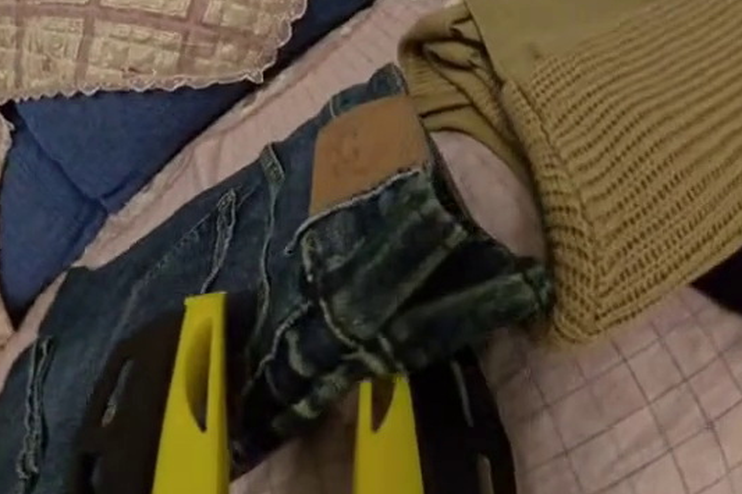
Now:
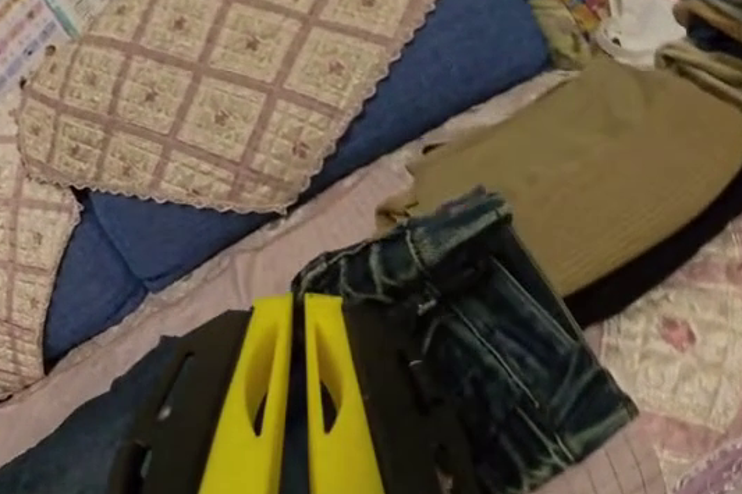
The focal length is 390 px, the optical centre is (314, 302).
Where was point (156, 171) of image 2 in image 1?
[80, 55]
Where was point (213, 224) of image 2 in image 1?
[165, 111]
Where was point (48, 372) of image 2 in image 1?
[17, 327]
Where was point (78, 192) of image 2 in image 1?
[4, 109]
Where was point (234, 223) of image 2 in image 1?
[192, 104]
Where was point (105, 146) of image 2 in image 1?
[20, 42]
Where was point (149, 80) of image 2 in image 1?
out of view
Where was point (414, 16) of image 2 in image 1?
out of view
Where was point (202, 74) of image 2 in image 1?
out of view
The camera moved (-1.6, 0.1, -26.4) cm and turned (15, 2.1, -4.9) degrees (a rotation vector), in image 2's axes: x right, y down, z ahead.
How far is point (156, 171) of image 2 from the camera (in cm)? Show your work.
Same point in image 1: (80, 55)
Lens distortion: too large to triangulate
Estimated depth ≈ 90.2 cm
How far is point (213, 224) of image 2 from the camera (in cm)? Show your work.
Same point in image 1: (165, 111)
Lens distortion: too large to triangulate
Estimated depth ≈ 95.8 cm
